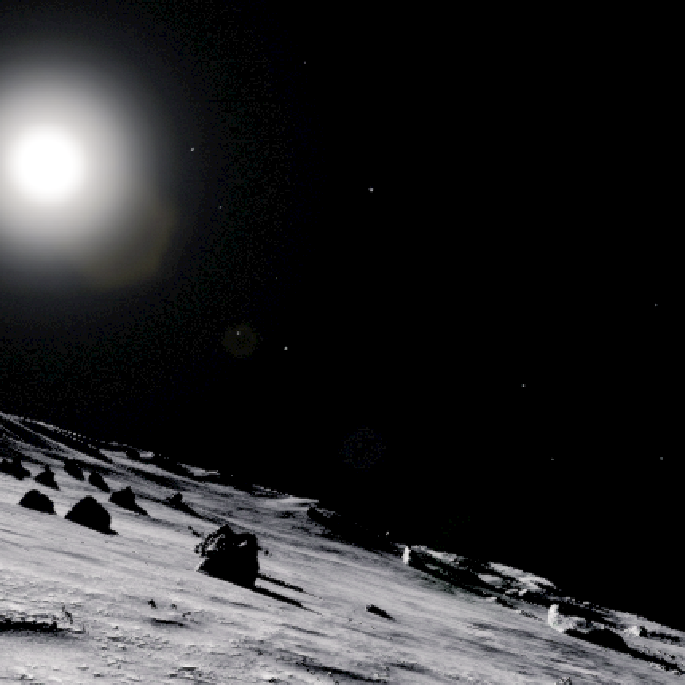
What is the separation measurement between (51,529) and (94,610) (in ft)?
22.7

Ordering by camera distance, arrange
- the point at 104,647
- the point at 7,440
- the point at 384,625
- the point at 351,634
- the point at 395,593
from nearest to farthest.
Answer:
the point at 104,647
the point at 351,634
the point at 384,625
the point at 395,593
the point at 7,440

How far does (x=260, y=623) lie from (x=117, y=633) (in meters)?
2.35

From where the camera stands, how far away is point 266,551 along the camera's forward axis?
28573 millimetres

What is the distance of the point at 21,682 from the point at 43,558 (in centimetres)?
362

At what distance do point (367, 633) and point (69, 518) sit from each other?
11.0 meters

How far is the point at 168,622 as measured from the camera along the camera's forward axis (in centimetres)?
357

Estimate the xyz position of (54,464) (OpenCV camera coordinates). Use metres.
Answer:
(-28.99, 12.67, 47.45)

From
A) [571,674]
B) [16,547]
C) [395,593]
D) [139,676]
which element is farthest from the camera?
[395,593]

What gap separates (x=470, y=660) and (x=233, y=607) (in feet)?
15.3

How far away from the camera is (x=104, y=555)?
22.7 ft

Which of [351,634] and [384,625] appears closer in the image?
[351,634]

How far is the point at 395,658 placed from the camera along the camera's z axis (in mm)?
5357

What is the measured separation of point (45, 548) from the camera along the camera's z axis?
18.1 ft

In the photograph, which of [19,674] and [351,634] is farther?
[351,634]

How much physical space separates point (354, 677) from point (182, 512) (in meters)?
47.2

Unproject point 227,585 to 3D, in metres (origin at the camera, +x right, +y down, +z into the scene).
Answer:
(-1.99, 4.20, 8.12)

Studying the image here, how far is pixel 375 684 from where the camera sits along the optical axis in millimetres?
3633

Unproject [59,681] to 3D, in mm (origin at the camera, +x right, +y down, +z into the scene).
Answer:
(-1168, 1412, 1865)

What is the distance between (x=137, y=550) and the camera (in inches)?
391

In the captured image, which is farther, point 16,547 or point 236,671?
point 16,547

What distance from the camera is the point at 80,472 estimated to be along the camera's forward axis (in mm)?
47134

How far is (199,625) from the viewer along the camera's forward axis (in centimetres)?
381
